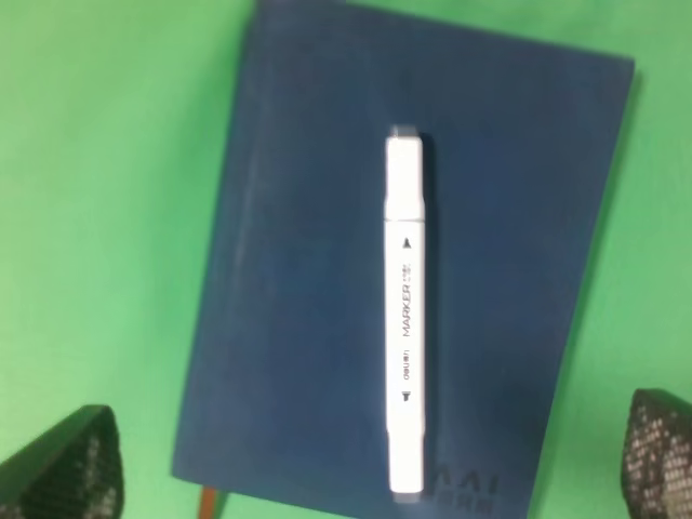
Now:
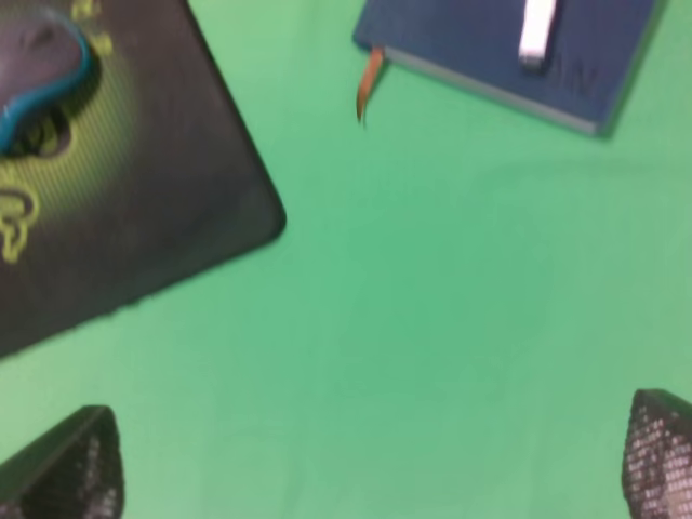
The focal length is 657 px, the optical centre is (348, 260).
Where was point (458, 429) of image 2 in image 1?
out of view
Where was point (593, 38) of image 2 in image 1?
[484, 439]
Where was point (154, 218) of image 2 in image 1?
out of view
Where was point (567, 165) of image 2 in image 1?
out of view
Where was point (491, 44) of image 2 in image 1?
[353, 467]
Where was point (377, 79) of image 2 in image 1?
[218, 509]
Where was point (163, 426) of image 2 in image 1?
out of view
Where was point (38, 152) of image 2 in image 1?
out of view
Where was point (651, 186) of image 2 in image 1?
out of view
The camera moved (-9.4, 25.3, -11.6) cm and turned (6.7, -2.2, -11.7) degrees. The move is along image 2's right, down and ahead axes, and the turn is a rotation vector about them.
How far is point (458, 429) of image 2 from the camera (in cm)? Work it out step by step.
Same point in image 1: out of view, so can't triangulate
Depth by eye: about 39.3 cm
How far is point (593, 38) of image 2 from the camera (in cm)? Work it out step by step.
Same point in image 1: (484, 439)
Lens distortion: small
With the camera's turn undone = (484, 439) rotated by (-6.7, 2.2, 11.7) degrees = (467, 554)
Parallax in y = 554 - 38 = 516 px
Pixels from centre = 554 - 260 = 294 px
Depth = (focal length * move down - pixels from centre * move ahead) / parallax = (657 * 25.3 - 294 * (-11.6)) / 516 = (16622.1 - (-3410.4)) / 516 = 20032.5 / 516 = 38.8 cm
